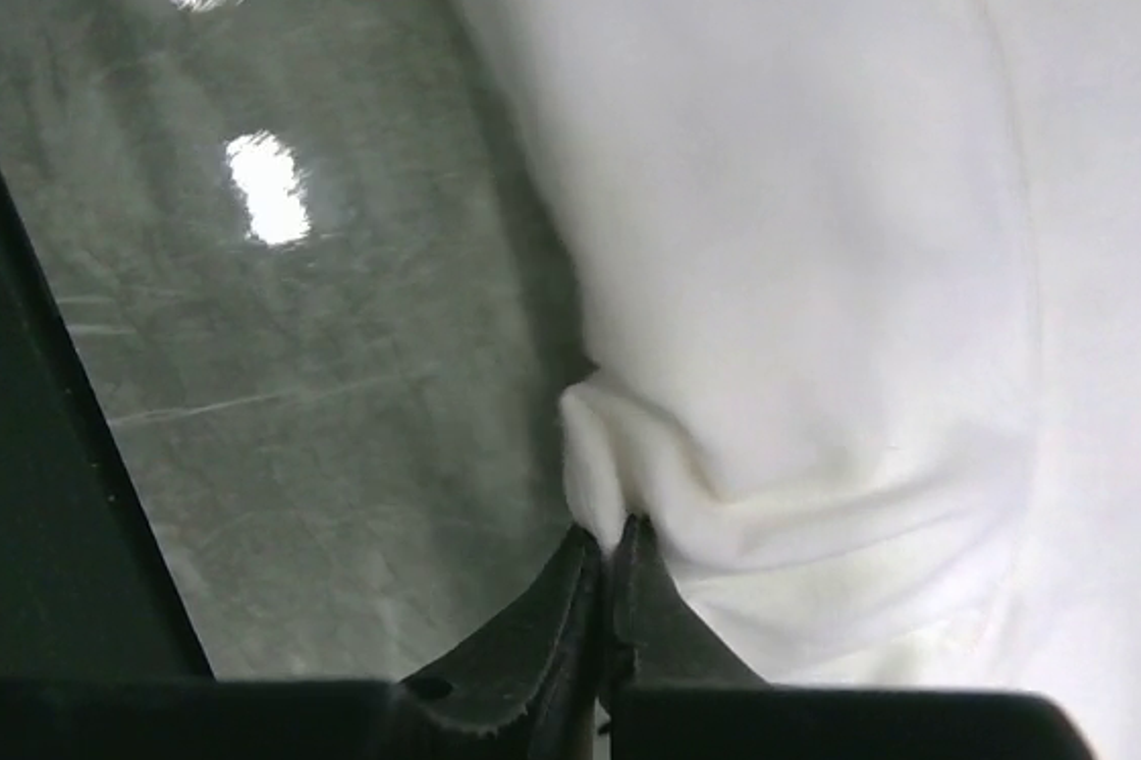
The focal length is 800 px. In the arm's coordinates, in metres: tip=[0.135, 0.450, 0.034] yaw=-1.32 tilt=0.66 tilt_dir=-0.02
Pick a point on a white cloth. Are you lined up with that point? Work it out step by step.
White cloth: pixel (921, 227)
Going straight down, the gripper lands at: (598, 510)
Offset right in the picture ≈ 0.065 m
Offset up in the picture ≈ 0.058 m
Picture right, in the arm's axes = (cos(yaw), sin(yaw)) = (cos(-1.32), sin(-1.32)) = (0.248, -0.969)
Picture up, in the arm's axes = (-sin(yaw), cos(yaw)) = (0.969, 0.248)
Move = offset right * picture right + offset up * picture up = 0.065 * (0.248, -0.969) + 0.058 * (0.969, 0.248) = (0.072, -0.049) m
Goal = tip + move = (0.135, 0.450) + (0.072, -0.049) = (0.207, 0.401) m
Length of the move = sqrt(0.072^2 + (-0.049)^2) = 0.087 m
Lined up (within 0.02 m)? 0.087 >= 0.02, so no
